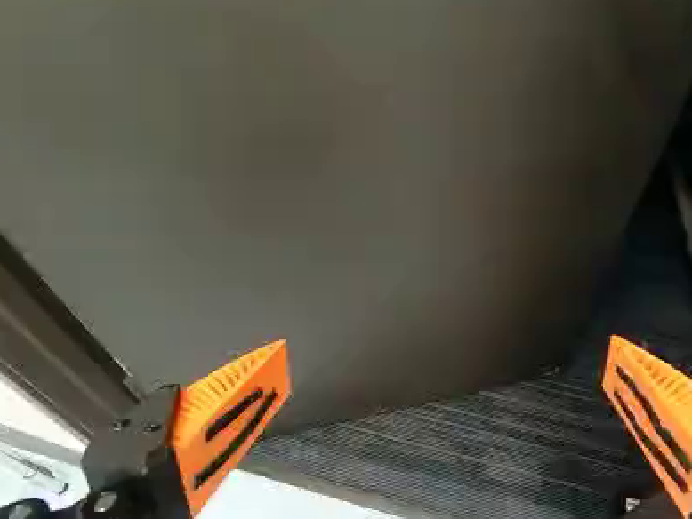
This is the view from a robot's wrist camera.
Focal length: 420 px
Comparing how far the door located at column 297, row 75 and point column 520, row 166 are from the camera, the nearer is the door located at column 297, row 75.
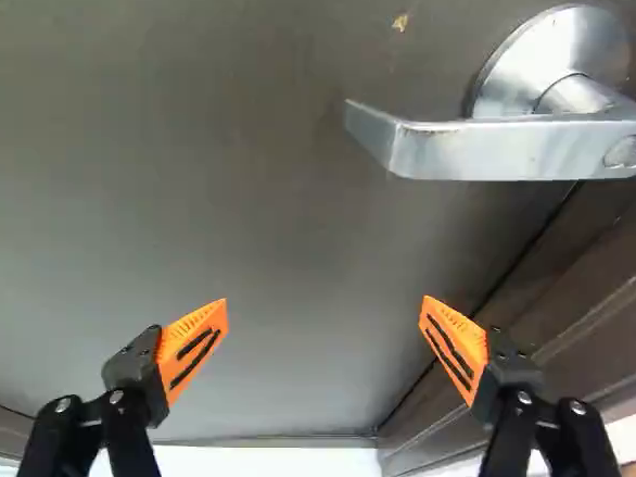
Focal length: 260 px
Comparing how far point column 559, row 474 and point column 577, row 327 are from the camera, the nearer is point column 559, row 474.
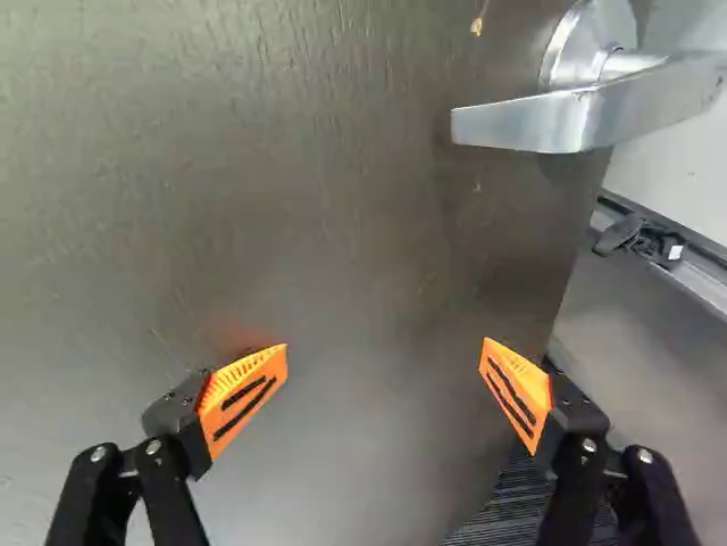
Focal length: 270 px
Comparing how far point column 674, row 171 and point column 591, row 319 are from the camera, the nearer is point column 674, row 171.
